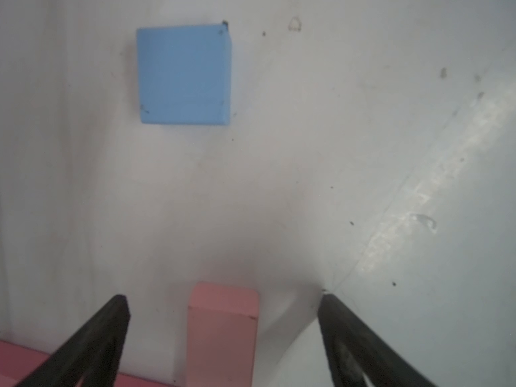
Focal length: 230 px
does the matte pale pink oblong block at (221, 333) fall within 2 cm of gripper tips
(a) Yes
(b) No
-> (a) Yes
